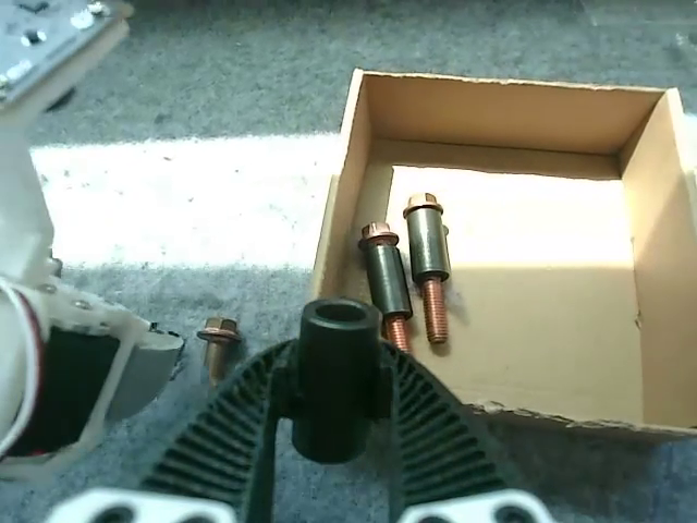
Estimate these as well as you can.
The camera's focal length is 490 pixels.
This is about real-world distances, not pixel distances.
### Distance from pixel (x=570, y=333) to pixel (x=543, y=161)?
Around 9.8 cm

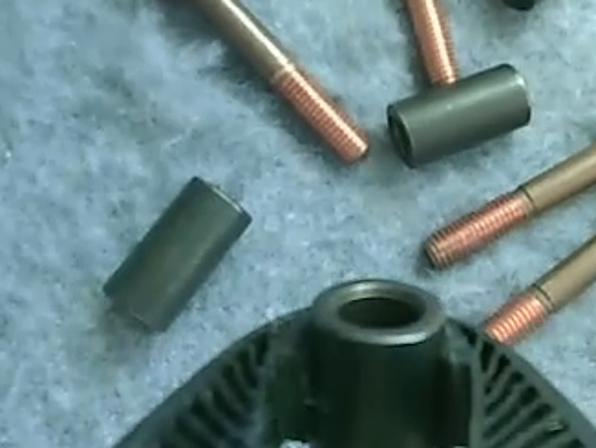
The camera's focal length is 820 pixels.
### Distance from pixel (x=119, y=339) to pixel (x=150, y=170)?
Around 4.2 cm

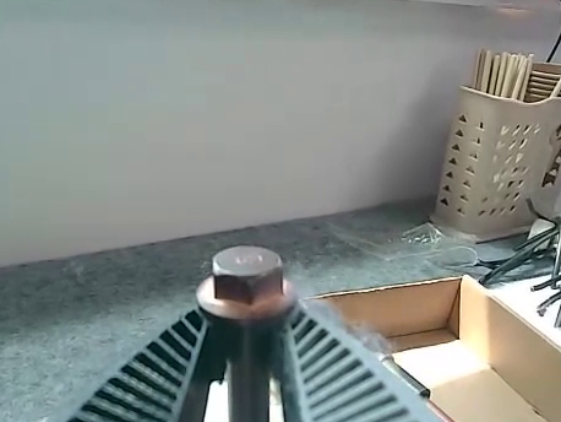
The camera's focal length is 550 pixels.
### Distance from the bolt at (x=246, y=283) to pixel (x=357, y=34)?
Around 49.8 cm

